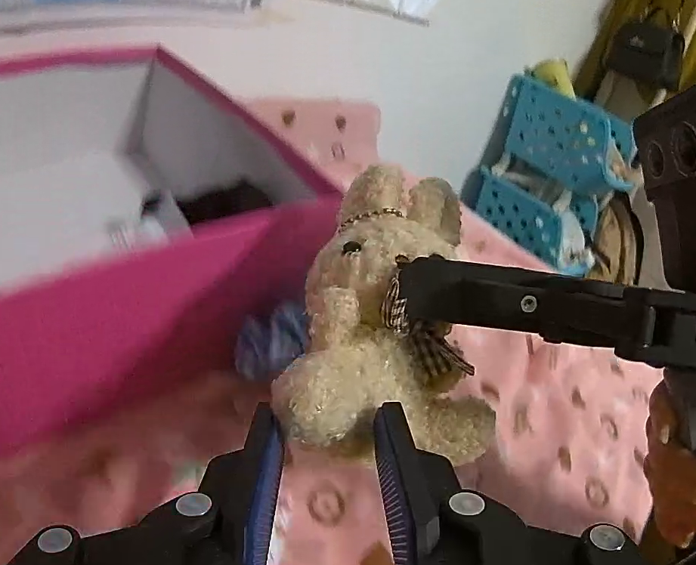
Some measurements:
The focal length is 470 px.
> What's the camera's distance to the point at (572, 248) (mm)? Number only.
910
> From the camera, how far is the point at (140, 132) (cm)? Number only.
37.1
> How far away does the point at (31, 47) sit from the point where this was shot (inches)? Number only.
10.7
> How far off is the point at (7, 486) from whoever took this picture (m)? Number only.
0.158
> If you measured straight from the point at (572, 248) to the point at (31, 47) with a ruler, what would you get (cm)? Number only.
97.4
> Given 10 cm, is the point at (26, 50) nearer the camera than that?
No.
